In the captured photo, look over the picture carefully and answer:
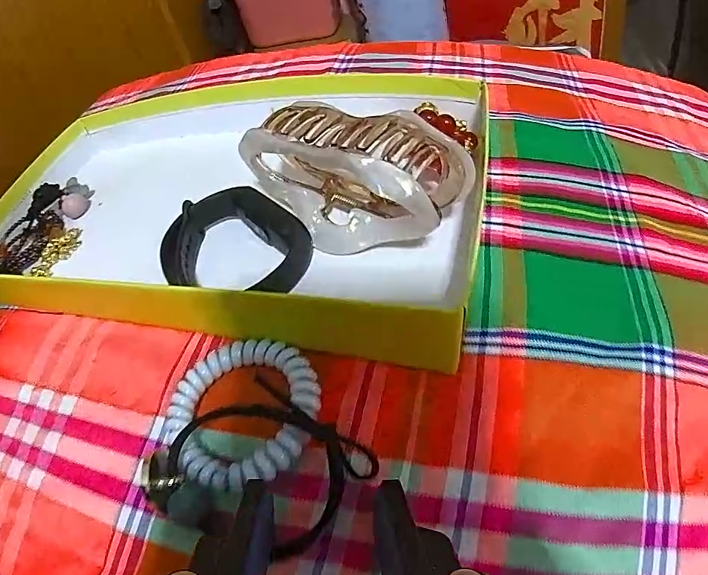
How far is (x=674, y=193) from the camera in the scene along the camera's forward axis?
194mm

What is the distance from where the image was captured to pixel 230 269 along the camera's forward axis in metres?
0.189

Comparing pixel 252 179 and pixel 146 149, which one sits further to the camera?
pixel 146 149

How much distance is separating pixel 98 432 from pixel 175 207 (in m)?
0.126

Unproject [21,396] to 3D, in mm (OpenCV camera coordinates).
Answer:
(-152, 43, 165)

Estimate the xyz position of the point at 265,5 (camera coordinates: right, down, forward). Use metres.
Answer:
(-0.160, -0.579, 0.785)

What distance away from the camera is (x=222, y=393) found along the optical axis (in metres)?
0.151

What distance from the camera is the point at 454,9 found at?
888 millimetres

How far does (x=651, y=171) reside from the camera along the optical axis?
0.677 feet

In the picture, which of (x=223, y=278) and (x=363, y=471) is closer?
(x=363, y=471)

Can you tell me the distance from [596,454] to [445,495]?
50 millimetres

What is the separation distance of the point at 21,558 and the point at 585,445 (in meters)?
0.205

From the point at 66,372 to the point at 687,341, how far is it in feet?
0.836

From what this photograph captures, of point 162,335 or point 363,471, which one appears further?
point 162,335

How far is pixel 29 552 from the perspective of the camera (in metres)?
0.117

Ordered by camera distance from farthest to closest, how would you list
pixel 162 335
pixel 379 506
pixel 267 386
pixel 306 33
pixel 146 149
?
1. pixel 306 33
2. pixel 146 149
3. pixel 162 335
4. pixel 267 386
5. pixel 379 506

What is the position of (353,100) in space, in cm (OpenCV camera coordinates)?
(0.1, -10.5, 24.0)

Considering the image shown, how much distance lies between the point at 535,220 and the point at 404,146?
0.245ft

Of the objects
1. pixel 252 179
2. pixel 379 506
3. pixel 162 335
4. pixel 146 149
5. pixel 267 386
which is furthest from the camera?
pixel 146 149

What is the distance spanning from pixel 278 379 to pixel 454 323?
6.3 cm

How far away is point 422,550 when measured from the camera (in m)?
0.081

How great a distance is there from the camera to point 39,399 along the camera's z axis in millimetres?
162

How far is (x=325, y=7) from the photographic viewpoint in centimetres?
82.2
